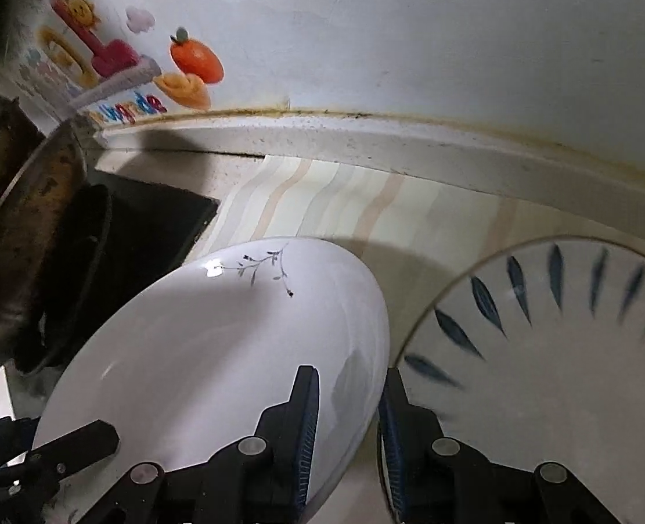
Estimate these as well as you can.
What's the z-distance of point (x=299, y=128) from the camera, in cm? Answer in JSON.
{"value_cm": 25.7}
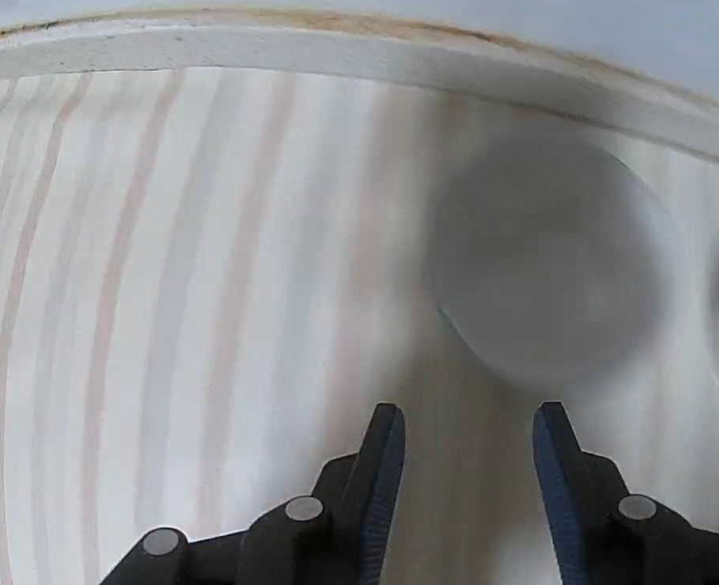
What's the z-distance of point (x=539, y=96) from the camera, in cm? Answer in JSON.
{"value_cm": 27.5}
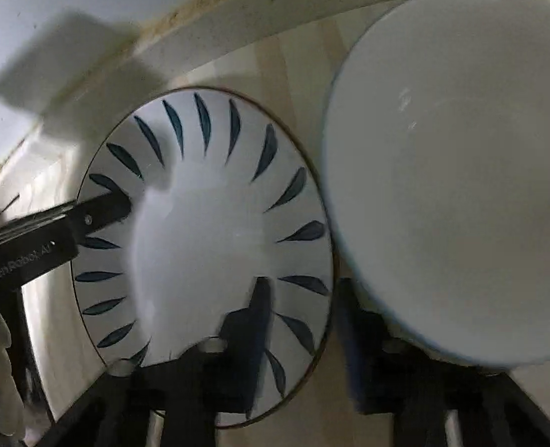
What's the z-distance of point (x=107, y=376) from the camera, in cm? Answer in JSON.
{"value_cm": 6.4}
